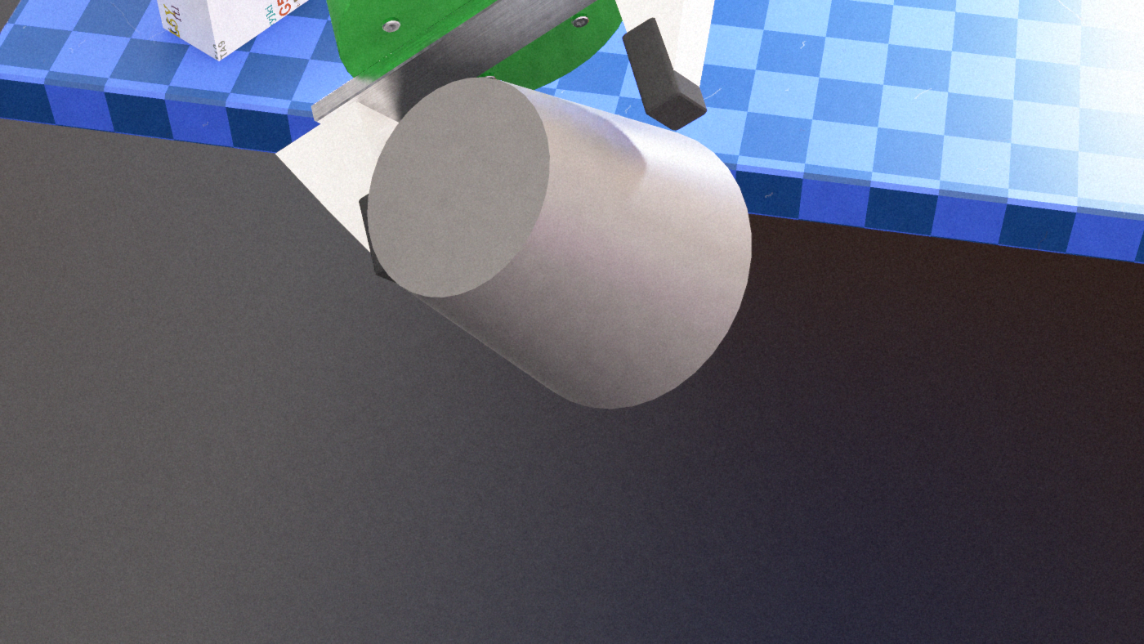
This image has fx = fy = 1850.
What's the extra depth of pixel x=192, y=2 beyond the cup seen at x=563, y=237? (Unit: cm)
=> 42.1
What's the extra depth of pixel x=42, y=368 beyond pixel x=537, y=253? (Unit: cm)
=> 148.0
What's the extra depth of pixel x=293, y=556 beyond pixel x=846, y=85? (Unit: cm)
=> 89.4
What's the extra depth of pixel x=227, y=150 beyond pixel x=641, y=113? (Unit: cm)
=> 128.4
